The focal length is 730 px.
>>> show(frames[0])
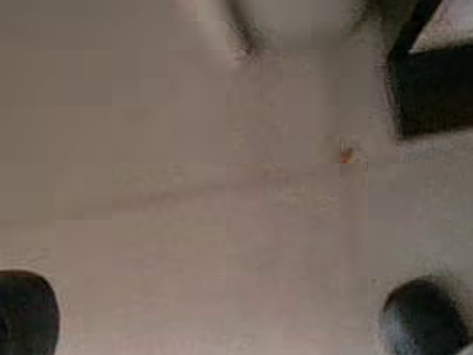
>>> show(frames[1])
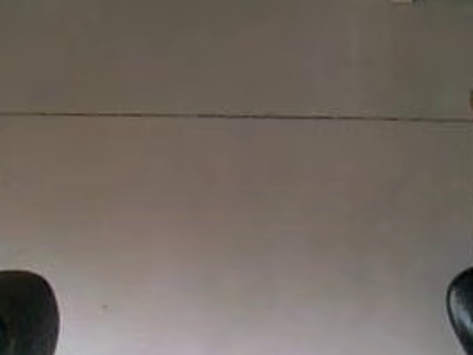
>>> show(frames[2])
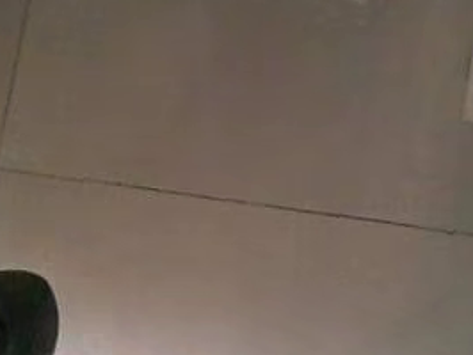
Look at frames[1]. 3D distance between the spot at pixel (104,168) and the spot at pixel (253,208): 14 cm
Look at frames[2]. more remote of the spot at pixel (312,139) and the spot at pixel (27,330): the spot at pixel (312,139)
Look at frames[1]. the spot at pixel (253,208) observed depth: 63 cm
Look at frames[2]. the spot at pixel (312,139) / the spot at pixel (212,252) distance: 14 cm
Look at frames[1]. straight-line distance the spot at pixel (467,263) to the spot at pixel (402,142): 12 cm
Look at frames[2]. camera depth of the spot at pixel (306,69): 67 cm
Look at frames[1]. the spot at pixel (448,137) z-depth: 61 cm
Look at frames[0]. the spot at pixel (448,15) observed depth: 51 cm
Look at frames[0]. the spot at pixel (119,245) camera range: 62 cm
